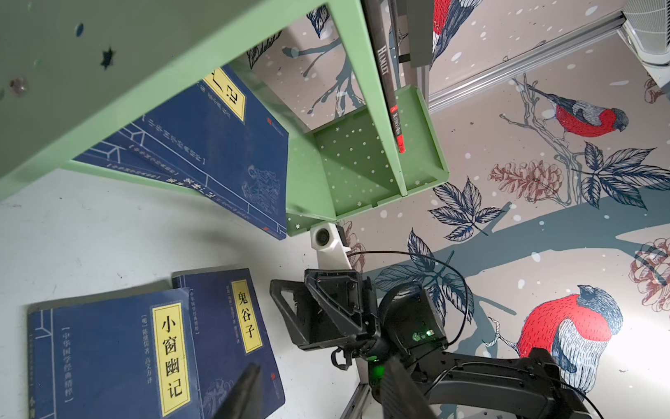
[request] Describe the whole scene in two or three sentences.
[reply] Several dark blue books with Chinese titles on yellow labels are on a white surface, some of them leaning in a light green shelf unit. A black mechanical device with a gripper-like end and cables stands beside them. The wall behind is decorated with red-breasted birds, leaves and pine cones.
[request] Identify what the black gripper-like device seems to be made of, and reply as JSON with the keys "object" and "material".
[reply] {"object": "black gripper-like device", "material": "plastic"}
[request] Let me check the distance from the shelf @ (339, 161) to point (545, 175). Reply in plain English.
[reply] That's roughly 58.7 cm.
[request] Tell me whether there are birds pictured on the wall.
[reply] Yes, there are.
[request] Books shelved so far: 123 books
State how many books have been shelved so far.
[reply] 123 books
[request] depth of the shelf @ (339, 161)
Reply in plain English.
[reply] 60.3 cm or so.
